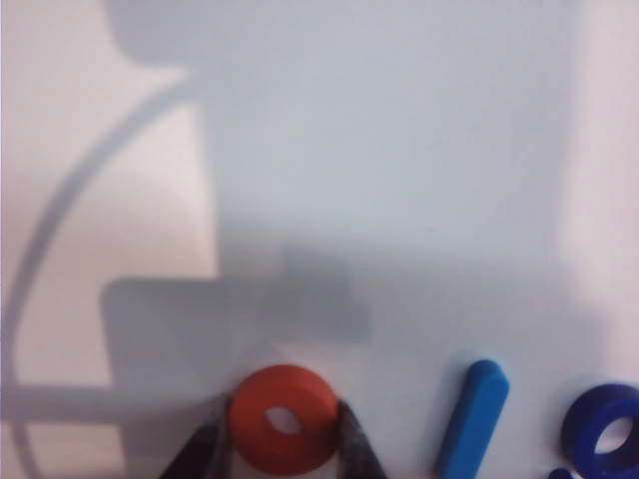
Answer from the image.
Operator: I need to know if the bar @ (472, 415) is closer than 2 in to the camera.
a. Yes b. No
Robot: b
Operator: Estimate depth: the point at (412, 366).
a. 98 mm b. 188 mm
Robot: a
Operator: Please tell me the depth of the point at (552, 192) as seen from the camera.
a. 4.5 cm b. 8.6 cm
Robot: b
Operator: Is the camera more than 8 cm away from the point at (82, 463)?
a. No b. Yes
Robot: b
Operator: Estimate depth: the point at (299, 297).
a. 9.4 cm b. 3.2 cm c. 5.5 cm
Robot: a
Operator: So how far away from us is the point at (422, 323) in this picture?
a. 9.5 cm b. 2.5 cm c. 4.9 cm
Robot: a
